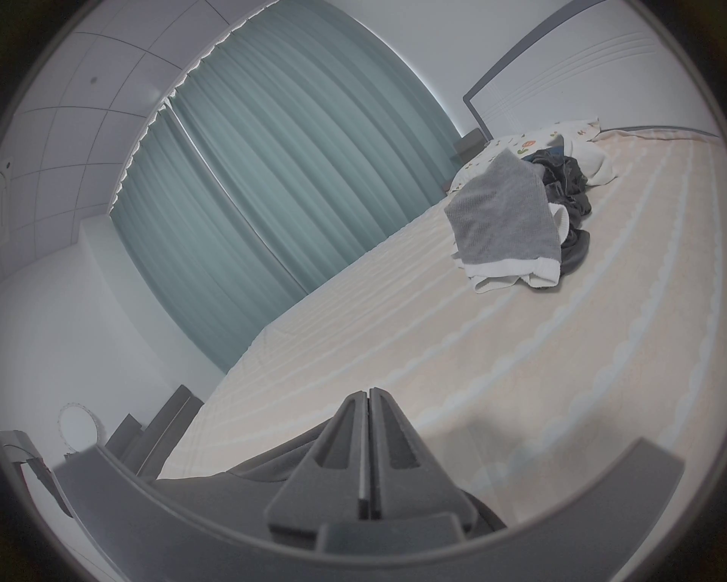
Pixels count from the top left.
From where this photo was taken, how far away is the point at (433, 130)? 1.21 m
Is distance camera to the point at (200, 337) smaller than 3 m? True or false? True
What distance is the point at (440, 423) from the camera at? 0.16 m
What depth would a depth sensor at the camera report for the point at (471, 235)? 0.28 m
Let me know whether the point at (392, 204) is farther from the camera than 3 m. True or false? False
